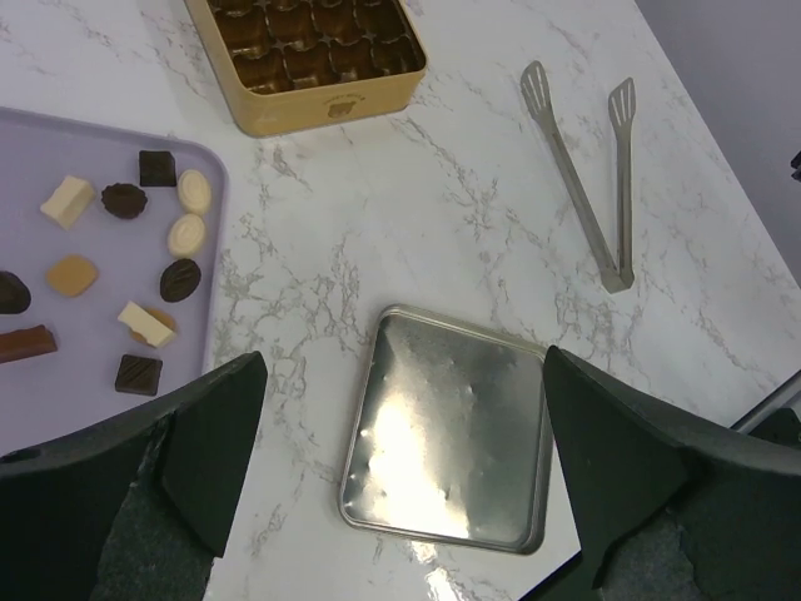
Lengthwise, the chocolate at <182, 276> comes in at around 3.5 cm.
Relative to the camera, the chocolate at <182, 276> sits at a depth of 37.4 cm.
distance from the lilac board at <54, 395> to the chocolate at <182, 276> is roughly 11.7 cm
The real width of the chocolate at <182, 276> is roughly 2.5 cm.
